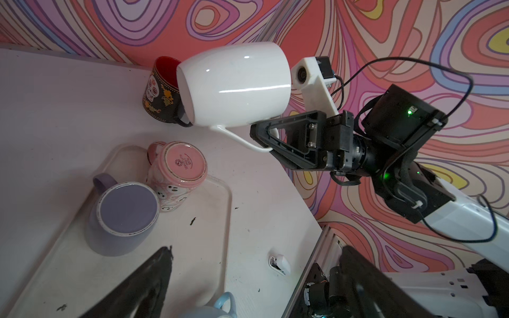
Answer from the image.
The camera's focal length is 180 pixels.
**If an object sitting exactly at the photo's centre swapped places with the black mug located at [163, 105], which way would the black mug located at [163, 105] move, right or left?**
right

**After a vertical cut through the gripper's center, which piece, left or right, should I keep to get rid of the pink mug located at [177, 171]?**
right

**With depth measured from the camera, does `depth(the pink mug located at [177, 171]) > depth(the black mug located at [163, 105])` hold?**
no

**When handing tools across in bottom-to-top image order, which of the black mug located at [163, 105] or the pink mug located at [177, 171] passes over first?**
the pink mug

